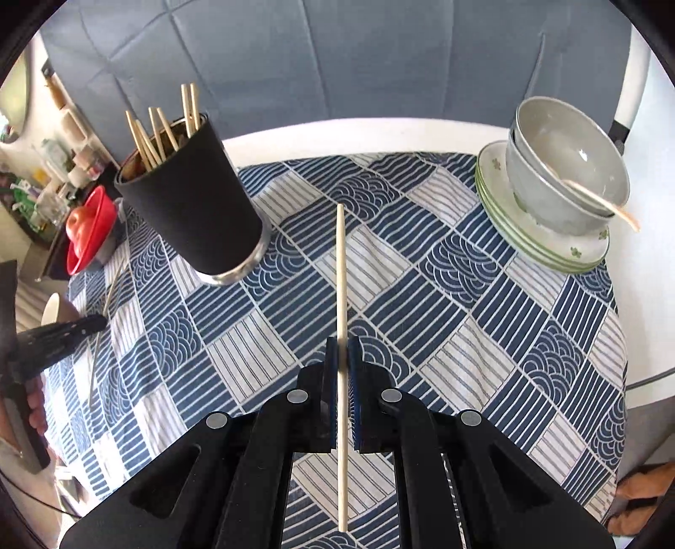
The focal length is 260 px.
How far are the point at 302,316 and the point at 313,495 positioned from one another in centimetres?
17.5

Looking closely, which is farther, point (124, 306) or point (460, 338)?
point (124, 306)

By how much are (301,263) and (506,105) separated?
0.44 meters

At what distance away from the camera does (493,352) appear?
20.7 centimetres

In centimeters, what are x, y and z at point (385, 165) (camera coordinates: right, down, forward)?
(6.8, -15.3, 34.1)

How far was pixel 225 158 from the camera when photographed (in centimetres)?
20.7

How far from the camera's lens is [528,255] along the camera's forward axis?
0.697ft

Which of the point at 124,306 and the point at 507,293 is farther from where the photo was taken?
the point at 124,306

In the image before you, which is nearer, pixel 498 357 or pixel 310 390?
pixel 310 390

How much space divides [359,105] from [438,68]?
0.500ft

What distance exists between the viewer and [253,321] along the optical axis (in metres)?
0.26

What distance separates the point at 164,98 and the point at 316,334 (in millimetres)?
520

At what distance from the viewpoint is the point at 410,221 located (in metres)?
0.29

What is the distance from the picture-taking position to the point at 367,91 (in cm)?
35.0

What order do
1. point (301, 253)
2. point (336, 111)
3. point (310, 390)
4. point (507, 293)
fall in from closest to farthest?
point (310, 390) < point (507, 293) < point (301, 253) < point (336, 111)

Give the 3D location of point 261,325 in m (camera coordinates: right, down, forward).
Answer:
(-0.077, 0.051, 0.252)

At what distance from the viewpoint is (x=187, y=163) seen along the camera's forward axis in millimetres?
167

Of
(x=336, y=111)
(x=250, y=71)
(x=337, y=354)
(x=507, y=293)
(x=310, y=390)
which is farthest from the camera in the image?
(x=336, y=111)

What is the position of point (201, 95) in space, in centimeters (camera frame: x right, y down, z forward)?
(-24.8, -33.0, 34.7)

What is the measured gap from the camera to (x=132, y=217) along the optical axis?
1.294 ft

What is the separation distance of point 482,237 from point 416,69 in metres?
0.28

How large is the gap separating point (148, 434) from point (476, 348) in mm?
373

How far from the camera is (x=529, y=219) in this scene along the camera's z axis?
0.23m
